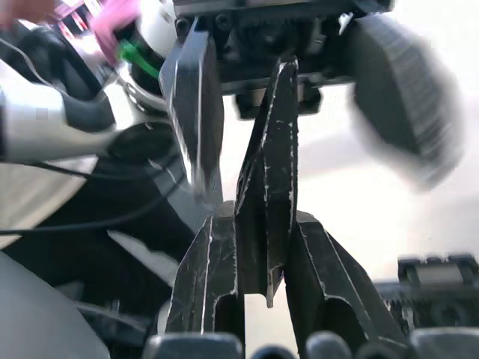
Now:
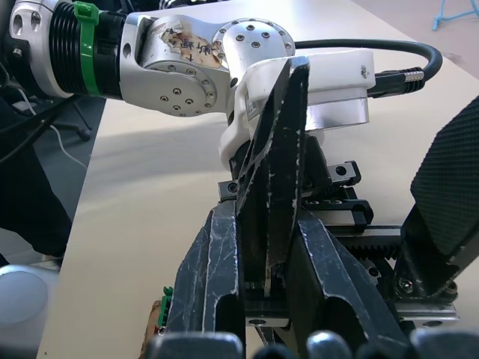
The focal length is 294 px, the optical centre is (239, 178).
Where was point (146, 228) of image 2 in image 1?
hidden
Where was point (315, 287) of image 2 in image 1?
on the gripper
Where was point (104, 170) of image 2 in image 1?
hidden
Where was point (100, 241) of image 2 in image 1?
hidden
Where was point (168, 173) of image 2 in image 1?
hidden
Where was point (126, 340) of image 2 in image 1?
out of view
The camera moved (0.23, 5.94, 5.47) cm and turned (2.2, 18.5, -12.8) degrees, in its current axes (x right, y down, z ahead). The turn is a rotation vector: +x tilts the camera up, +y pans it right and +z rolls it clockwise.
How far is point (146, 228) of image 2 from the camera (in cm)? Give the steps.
Same point in image 1: hidden, so can't triangulate
Depth by eye ~ 19.9 cm
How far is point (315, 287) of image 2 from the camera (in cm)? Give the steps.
Same point in image 1: it moves with the camera, so can't triangulate
Depth by eye ~ 6.1 cm
